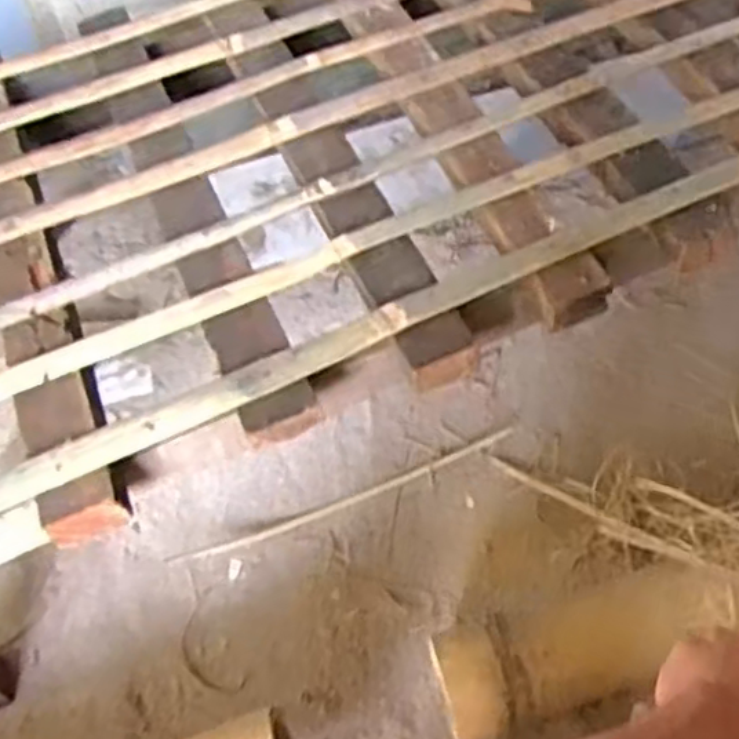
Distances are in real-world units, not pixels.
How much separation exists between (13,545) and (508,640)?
0.423 m

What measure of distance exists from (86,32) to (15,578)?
60.9 cm

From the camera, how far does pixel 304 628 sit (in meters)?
0.919

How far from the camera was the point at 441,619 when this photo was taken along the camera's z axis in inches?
35.26

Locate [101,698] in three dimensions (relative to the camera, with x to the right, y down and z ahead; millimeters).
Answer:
(-260, 323, 907)

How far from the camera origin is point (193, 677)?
0.909m

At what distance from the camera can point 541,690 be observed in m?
0.776

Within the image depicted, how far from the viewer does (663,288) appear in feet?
3.647

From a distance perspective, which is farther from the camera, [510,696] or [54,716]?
[54,716]

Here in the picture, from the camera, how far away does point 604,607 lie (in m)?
0.798

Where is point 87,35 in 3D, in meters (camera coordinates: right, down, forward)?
(-0.313, -0.376, 1.014)

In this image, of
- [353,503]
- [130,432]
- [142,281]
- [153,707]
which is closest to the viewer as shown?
[130,432]

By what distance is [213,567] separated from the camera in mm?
970

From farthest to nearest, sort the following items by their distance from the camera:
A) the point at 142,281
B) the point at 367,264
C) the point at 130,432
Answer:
the point at 142,281, the point at 367,264, the point at 130,432

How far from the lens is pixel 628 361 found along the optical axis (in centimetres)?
107.1

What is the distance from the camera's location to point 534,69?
35.48 inches

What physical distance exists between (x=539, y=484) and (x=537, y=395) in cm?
12.9

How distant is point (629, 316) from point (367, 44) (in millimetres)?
466

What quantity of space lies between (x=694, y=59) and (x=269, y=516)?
66.5 centimetres

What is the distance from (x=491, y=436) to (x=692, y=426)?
233mm

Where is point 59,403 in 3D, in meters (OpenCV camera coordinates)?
(-0.244, 0.026, 0.730)

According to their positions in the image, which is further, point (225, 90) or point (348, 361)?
point (225, 90)
